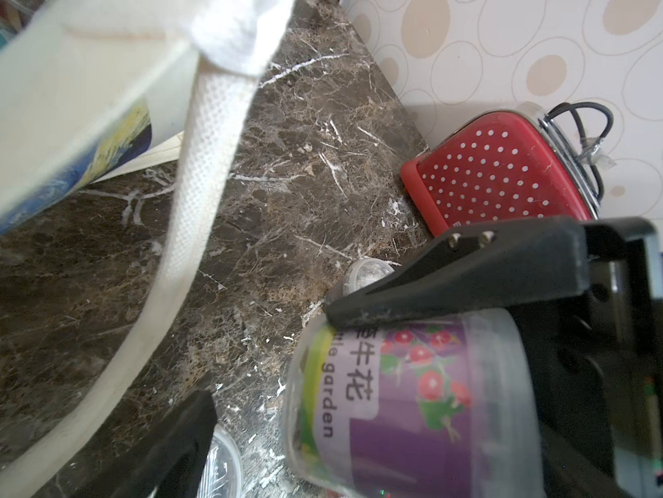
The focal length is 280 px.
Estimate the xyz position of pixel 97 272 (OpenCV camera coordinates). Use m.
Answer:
(-0.176, 0.017, 0.222)

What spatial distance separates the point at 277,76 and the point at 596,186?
0.525 meters

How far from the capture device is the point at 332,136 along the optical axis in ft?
1.382

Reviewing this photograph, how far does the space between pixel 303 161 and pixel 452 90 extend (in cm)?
40.1

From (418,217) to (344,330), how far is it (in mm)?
404

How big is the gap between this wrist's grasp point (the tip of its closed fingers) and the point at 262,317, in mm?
192

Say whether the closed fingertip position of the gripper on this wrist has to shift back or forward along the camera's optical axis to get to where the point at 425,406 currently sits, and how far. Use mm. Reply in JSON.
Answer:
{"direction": "back", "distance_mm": 24}

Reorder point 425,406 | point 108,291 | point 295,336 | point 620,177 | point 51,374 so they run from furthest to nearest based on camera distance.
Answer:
point 620,177
point 295,336
point 108,291
point 51,374
point 425,406

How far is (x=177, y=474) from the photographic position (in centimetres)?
8.3

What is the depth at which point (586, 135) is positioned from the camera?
41.3cm

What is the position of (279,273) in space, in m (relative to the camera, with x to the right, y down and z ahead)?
(-0.054, 0.024, 0.297)

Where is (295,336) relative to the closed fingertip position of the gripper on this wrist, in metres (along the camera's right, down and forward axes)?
(-0.041, 0.031, 0.186)

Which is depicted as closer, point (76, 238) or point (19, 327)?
point (19, 327)

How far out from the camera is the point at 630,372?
77 mm

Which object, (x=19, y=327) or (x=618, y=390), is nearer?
(x=618, y=390)

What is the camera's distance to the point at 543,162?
32.6 cm

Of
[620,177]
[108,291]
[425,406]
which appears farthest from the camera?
[620,177]

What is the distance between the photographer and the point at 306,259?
1.053ft

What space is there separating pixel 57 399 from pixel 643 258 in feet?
0.992

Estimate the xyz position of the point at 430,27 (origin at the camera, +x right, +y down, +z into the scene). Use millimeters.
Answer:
(202, -419, 549)

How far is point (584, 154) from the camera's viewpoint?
15.30 inches

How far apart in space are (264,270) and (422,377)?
23.6 cm

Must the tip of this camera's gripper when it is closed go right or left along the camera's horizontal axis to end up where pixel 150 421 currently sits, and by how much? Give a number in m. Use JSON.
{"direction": "left", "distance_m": 0.134}

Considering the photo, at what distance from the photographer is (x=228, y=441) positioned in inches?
8.85

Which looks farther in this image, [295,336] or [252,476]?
[295,336]

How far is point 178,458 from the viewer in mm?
79

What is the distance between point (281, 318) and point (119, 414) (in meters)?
0.132
